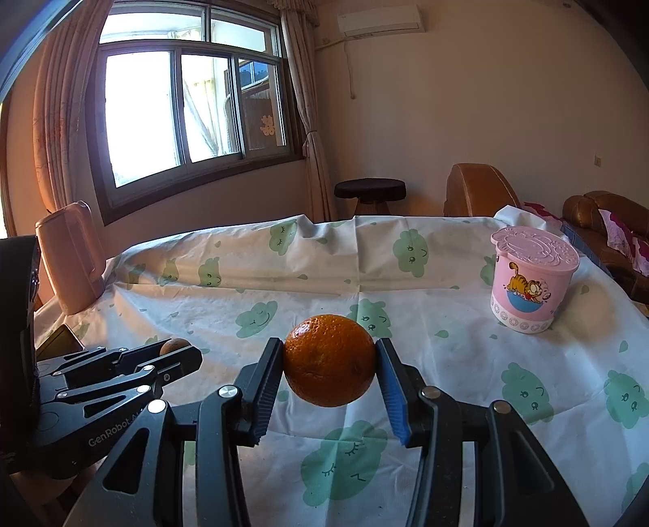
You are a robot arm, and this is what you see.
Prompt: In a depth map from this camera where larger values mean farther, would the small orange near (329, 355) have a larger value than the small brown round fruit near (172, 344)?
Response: no

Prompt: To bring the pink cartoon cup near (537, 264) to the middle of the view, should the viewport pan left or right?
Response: right

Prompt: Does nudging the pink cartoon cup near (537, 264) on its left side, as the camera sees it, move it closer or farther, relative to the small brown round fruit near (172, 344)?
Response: farther

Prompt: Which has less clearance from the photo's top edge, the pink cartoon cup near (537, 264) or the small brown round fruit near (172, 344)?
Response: the pink cartoon cup

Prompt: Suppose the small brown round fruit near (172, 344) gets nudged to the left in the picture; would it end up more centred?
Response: no

